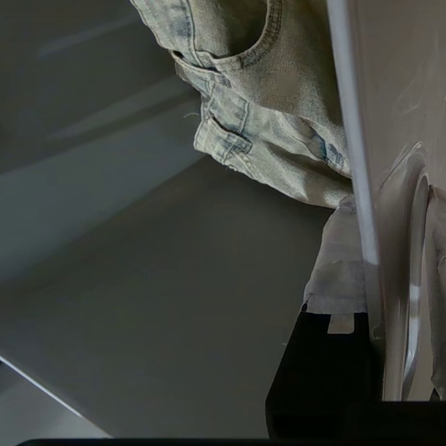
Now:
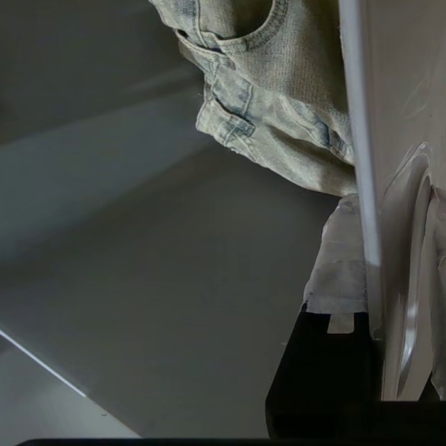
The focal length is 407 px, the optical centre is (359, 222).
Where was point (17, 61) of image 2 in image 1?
out of view
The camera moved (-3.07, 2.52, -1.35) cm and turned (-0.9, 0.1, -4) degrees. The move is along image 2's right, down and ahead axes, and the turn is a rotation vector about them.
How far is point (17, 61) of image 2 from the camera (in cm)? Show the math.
Same point in image 1: out of view, so can't triangulate
Estimated depth ≈ 28.2 cm
